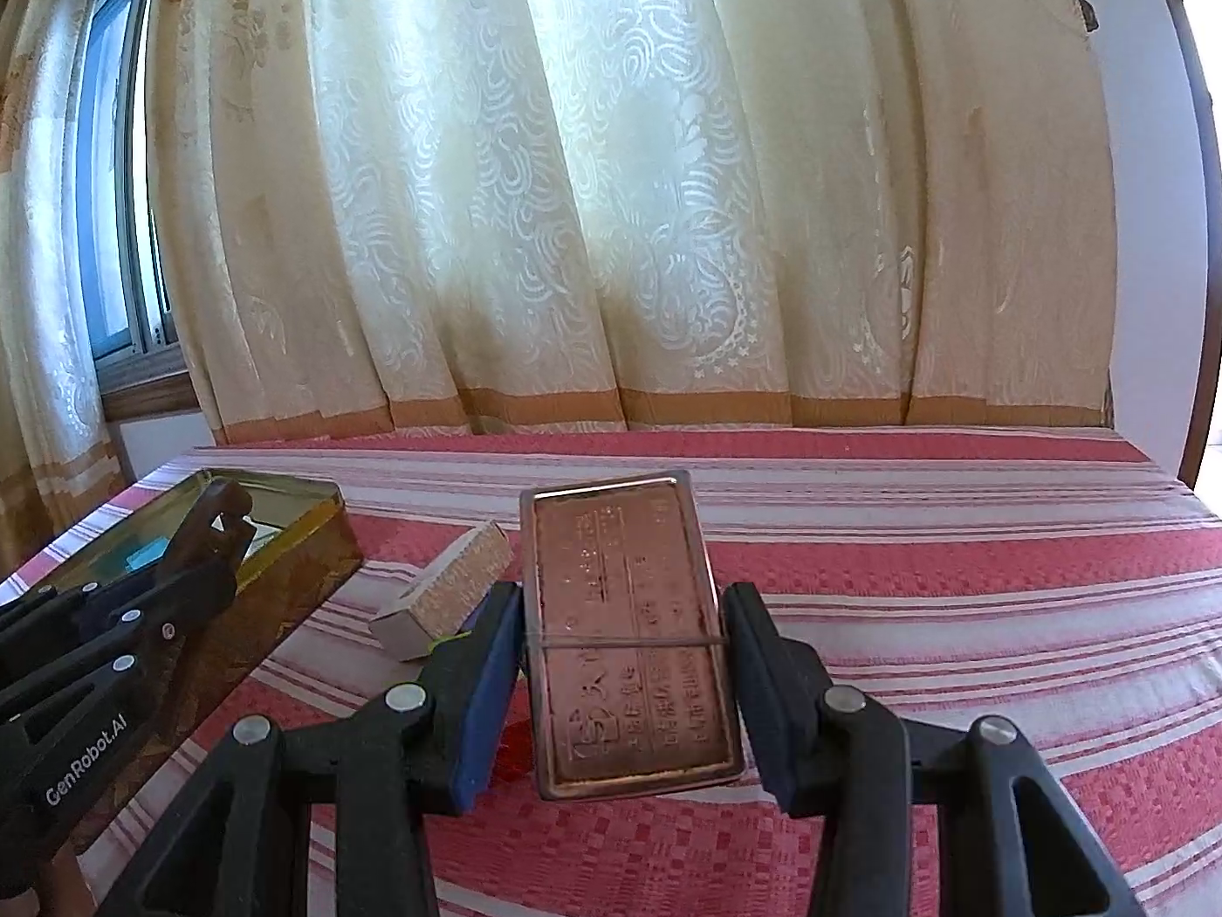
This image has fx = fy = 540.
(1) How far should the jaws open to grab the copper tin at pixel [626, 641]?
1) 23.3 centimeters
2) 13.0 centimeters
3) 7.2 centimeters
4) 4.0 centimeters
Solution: 4)
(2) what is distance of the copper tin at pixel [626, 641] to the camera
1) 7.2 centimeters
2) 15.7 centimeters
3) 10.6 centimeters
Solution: 3)
